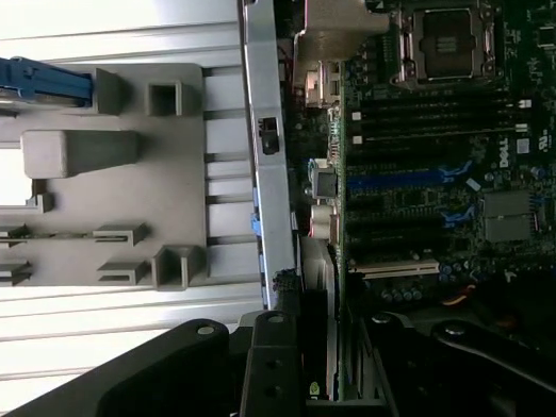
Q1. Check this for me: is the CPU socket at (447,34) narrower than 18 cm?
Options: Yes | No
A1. Yes

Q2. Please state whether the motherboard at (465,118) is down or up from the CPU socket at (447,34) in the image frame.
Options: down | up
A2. down

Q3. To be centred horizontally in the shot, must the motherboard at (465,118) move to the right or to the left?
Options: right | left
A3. left

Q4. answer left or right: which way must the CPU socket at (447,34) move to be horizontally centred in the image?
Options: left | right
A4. left

